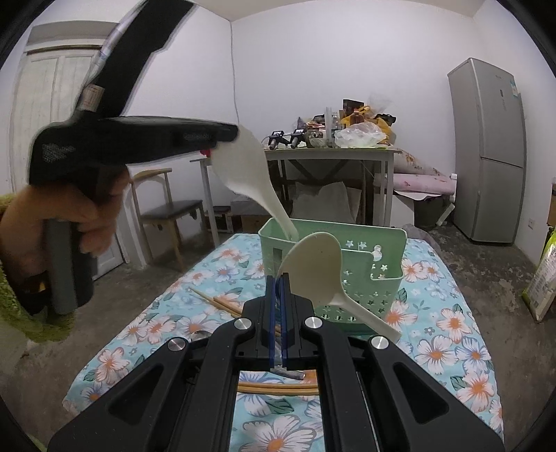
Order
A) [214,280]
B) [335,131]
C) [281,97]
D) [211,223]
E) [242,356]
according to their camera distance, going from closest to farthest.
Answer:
[242,356] < [214,280] < [335,131] < [211,223] < [281,97]

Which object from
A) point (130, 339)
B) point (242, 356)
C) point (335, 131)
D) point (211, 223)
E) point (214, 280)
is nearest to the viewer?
point (242, 356)

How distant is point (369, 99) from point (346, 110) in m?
0.277

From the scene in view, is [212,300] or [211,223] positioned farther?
[211,223]

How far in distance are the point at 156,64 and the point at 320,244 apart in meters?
2.086

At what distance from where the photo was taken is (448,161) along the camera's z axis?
1.595 m

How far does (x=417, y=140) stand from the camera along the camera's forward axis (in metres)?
1.679

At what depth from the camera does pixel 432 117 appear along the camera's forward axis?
59.30 inches

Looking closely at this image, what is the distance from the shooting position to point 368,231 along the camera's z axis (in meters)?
0.258

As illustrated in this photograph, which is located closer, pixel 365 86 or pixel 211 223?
pixel 211 223

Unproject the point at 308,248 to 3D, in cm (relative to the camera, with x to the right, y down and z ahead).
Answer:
(2.1, 1.2, 13.7)

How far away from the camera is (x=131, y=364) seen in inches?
8.05

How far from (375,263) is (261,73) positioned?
2633mm

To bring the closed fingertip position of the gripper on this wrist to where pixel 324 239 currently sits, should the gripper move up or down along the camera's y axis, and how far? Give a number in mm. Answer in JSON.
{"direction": "up", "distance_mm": 30}

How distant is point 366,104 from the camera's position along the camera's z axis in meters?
1.561

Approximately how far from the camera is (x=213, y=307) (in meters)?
0.323

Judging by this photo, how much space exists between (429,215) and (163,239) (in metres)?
2.397

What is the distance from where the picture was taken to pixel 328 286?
0.151 meters

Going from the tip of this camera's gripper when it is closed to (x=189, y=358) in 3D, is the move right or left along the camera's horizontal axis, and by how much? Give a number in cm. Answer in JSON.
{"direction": "left", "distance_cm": 3.3}

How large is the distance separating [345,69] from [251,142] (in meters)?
2.313

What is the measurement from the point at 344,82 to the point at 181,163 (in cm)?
182.3

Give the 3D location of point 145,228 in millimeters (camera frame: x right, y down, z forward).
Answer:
(-991, -12, 1415)

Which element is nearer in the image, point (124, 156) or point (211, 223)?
point (124, 156)

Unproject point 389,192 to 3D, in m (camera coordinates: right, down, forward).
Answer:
(0.535, -0.175, 0.898)

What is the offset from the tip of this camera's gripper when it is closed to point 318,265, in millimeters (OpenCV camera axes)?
(28, -12, 14)

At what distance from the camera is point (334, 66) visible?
5.673ft

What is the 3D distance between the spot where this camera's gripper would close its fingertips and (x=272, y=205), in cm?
11.3
